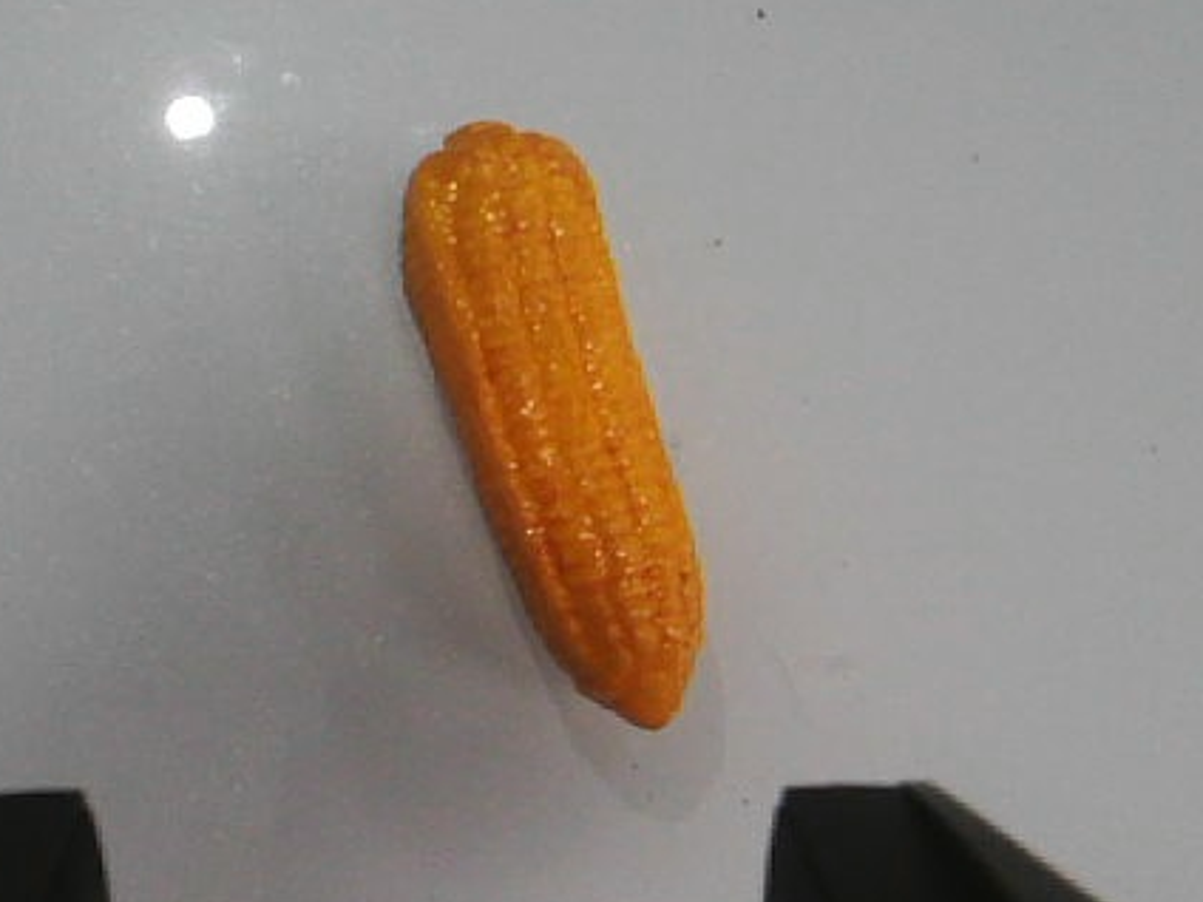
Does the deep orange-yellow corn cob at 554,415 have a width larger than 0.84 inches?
Yes.
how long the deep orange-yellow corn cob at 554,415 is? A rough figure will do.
I'd say 5 inches.
